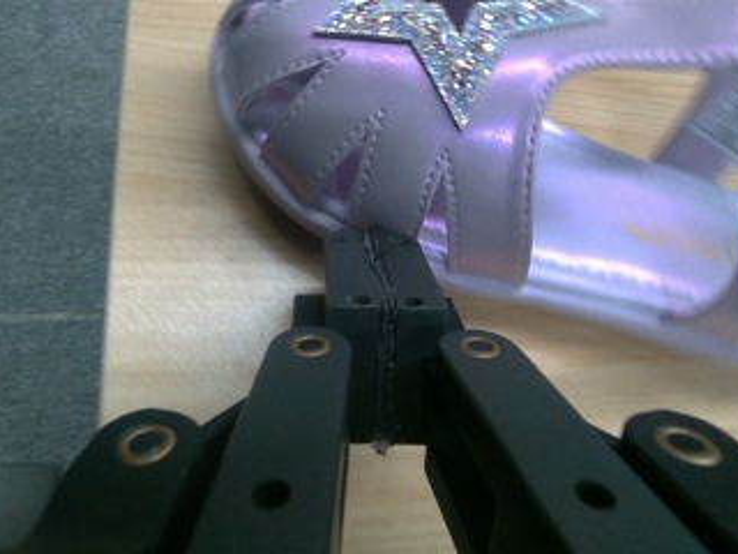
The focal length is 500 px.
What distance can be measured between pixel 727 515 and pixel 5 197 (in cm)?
83.6

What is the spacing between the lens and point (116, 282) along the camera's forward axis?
0.338ft

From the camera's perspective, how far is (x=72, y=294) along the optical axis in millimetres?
655

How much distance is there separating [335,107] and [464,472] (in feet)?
0.24

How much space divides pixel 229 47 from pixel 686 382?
0.471 feet

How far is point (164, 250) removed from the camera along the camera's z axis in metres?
0.11

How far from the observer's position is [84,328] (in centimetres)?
64.6

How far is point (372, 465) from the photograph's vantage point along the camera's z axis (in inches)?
4.20

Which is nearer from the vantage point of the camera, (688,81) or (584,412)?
(584,412)

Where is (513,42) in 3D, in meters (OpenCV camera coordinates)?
(0.029, -0.047, 0.102)

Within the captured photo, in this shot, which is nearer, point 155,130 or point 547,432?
point 547,432

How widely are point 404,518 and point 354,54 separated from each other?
0.316 feet

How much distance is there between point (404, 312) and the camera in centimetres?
8.0

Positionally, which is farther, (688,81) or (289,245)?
(688,81)

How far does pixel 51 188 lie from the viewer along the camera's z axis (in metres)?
0.69

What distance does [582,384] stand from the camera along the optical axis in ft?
0.43

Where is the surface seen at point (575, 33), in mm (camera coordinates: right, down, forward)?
(41, -49, 103)

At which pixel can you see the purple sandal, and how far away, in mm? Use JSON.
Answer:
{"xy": [492, 151], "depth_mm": 104}
